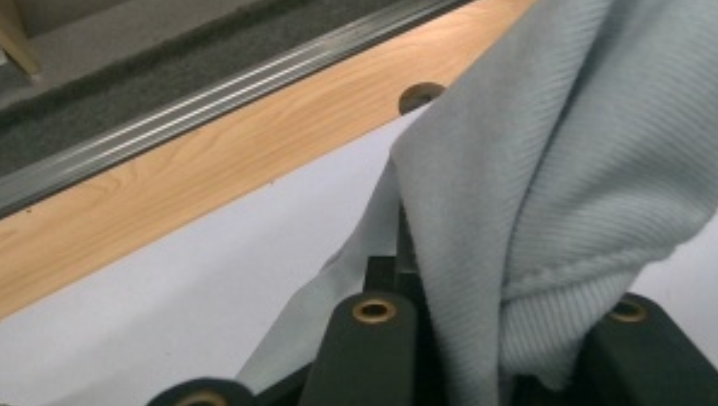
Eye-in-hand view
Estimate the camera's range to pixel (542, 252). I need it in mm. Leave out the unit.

70

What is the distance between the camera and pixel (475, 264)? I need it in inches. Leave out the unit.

2.8

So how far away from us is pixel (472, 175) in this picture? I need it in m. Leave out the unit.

0.074

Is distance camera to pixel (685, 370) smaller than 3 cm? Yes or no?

No.

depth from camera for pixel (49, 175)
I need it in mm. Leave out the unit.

1198

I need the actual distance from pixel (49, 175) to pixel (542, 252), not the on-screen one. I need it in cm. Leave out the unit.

132.3

